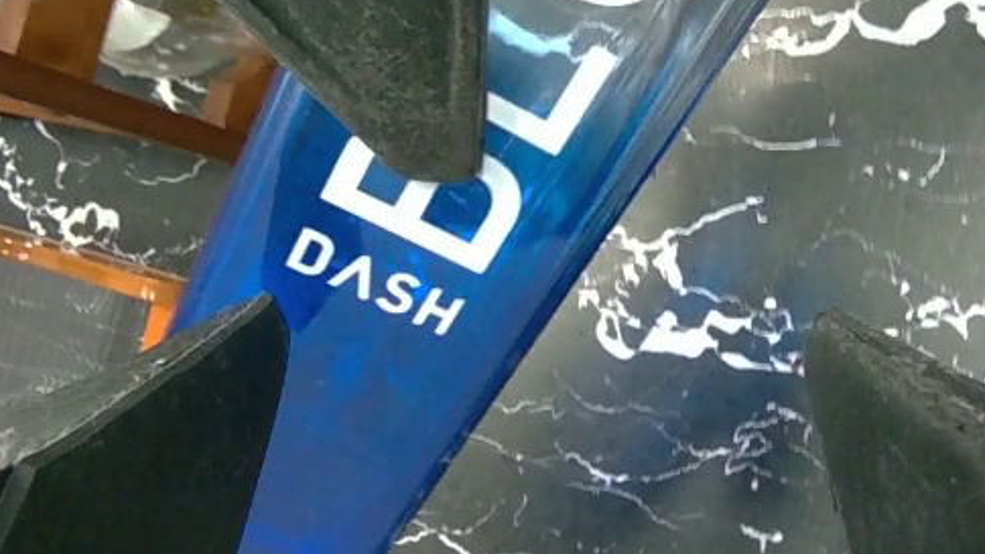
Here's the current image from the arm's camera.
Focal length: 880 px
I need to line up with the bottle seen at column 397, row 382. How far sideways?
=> Left by 25 millimeters.
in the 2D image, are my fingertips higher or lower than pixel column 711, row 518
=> Higher.
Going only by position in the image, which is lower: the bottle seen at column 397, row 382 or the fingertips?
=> The bottle seen at column 397, row 382.
